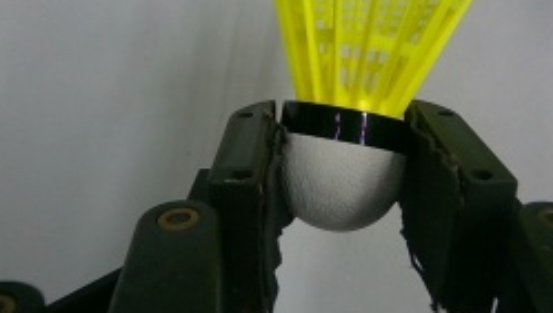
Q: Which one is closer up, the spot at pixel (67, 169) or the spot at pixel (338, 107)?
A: The spot at pixel (338, 107)
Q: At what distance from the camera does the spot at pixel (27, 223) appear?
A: 16.3 cm
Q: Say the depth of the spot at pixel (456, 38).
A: 18.4 cm
